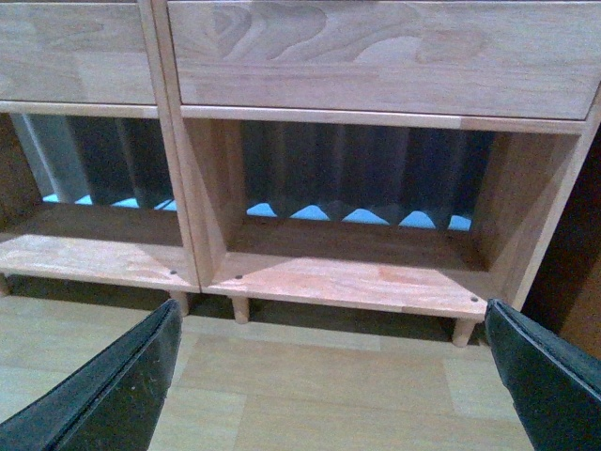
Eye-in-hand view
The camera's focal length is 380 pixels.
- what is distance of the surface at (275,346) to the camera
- 751 mm from the camera.
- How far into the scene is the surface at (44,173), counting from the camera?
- Roughly 974 mm from the viewpoint.
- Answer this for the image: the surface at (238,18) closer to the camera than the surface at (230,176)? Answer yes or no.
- yes
